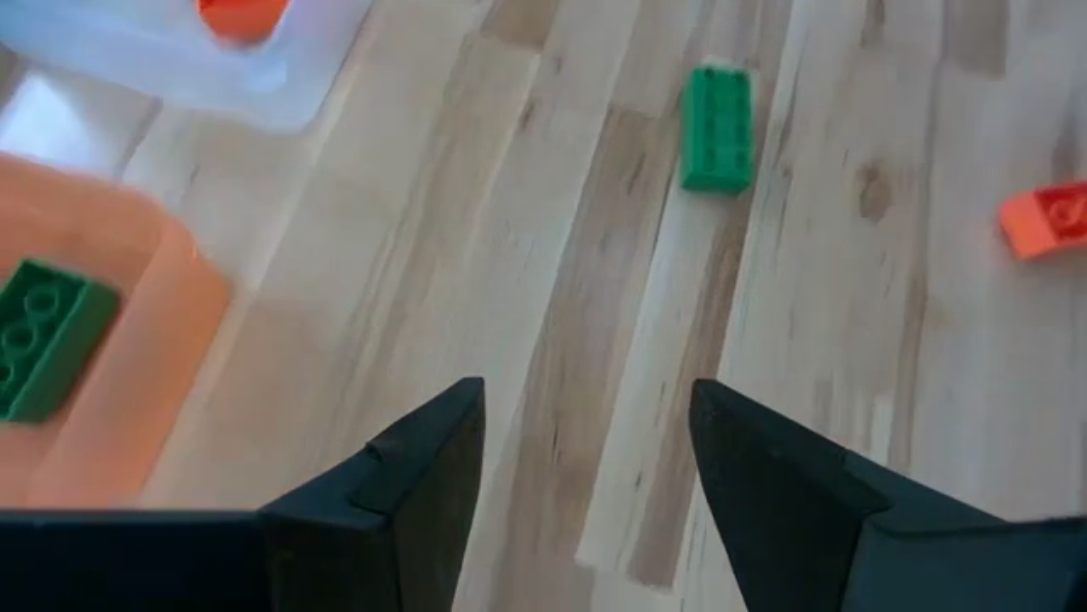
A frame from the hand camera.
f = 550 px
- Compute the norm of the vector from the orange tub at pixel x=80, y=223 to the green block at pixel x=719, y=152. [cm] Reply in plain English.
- Best guess: 30.7 centimetres.
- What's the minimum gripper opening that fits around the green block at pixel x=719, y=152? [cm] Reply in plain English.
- Probably around 3.4 centimetres.
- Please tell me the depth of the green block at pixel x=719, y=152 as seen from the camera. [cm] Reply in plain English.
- 27.3 centimetres from the camera.
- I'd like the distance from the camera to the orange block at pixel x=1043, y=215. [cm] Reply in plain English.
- 27.1 centimetres or so.
